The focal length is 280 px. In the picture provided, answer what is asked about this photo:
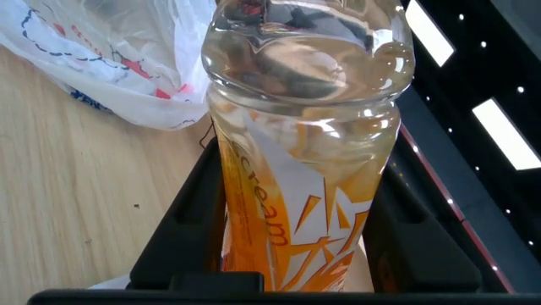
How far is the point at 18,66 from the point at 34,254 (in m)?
0.151

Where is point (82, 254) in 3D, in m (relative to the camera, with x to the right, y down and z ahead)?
(-0.123, 0.067, 0.182)

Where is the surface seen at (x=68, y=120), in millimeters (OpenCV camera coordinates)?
(-169, -27, 233)

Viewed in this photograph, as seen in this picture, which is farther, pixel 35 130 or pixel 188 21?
pixel 188 21

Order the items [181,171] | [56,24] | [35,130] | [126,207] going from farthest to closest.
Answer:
[181,171]
[56,24]
[126,207]
[35,130]

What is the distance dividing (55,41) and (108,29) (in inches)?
7.26

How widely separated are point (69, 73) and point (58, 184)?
95 mm

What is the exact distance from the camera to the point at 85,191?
21.1 centimetres

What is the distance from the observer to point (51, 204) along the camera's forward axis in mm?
182

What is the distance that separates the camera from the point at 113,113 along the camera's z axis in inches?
11.69

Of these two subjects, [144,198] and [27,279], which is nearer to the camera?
[27,279]

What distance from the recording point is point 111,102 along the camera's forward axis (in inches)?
10.18

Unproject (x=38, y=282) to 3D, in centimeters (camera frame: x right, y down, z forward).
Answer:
(-12.7, 7.1, 15.2)

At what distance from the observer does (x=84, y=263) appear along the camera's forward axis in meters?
0.180

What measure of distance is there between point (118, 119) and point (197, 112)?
0.087m

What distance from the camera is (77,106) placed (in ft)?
0.825

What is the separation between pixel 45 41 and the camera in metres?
0.219

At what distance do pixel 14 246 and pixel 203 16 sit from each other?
0.358m

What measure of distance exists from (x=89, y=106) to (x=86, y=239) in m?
0.137

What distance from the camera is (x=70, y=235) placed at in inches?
7.16

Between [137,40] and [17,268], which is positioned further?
[137,40]

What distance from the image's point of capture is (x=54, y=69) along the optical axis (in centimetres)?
21.8

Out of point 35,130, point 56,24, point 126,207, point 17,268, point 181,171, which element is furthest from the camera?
point 181,171
